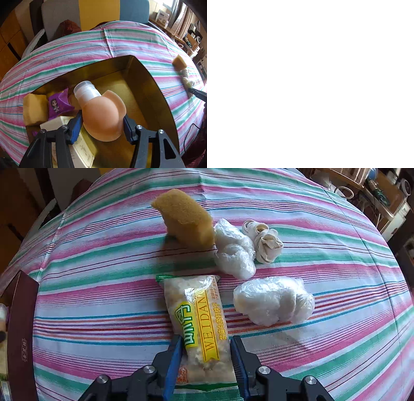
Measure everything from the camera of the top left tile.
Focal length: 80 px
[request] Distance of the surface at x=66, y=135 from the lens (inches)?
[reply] Roughly 2.6 inches.
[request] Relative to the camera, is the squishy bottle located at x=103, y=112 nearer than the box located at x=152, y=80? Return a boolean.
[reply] true
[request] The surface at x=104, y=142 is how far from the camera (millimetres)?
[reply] The depth is 136 millimetres.
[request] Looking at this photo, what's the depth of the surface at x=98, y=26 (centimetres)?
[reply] 32.1 centimetres.
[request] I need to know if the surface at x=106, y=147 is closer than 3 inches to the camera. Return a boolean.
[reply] false
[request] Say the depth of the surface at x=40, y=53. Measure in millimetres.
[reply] Maybe 238 millimetres.
